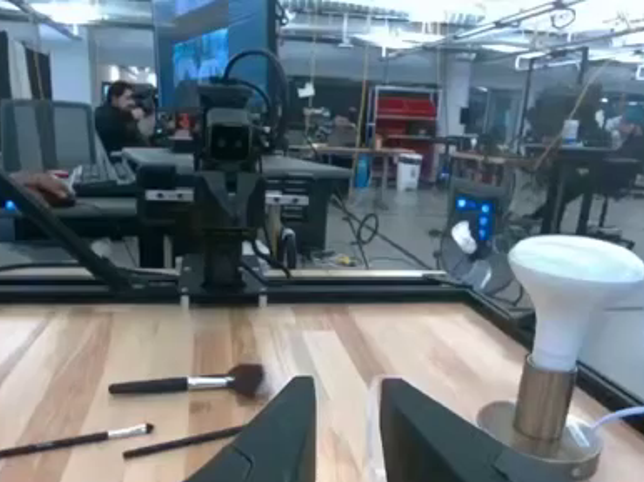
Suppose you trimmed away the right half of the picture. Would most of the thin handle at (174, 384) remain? yes
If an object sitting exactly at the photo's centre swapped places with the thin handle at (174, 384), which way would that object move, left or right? left
